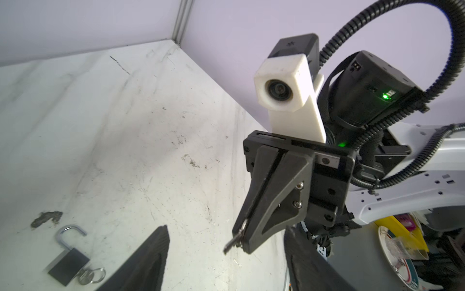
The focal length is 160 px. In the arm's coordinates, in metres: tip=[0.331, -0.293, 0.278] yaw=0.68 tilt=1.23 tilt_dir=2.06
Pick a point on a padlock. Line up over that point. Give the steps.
Padlock: at (75, 260)
Going straight down, the gripper lands at: (151, 275)
Error right in the image ≈ -0.106 m
Error up in the image ≈ 0.012 m
Image right, in the arm's axes = (cos(yaw), sin(yaw)) = (cos(0.68), sin(0.68)) = (0.778, 0.629)
Image up, in the arm's axes = (-sin(yaw), cos(yaw)) = (-0.629, 0.778)
Move = error right · image right + error up · image up = -0.106 · (0.778, 0.629) + 0.012 · (-0.629, 0.778) = (-0.090, -0.057) m
Target = tip + move = (0.331, -0.293) + (-0.090, -0.057) = (0.241, -0.350) m
Distance to move = √((-0.090)² + (-0.057)²) = 0.107 m
Lined up to begin with (within 0.02 m)? 0.107 ≥ 0.02, so no
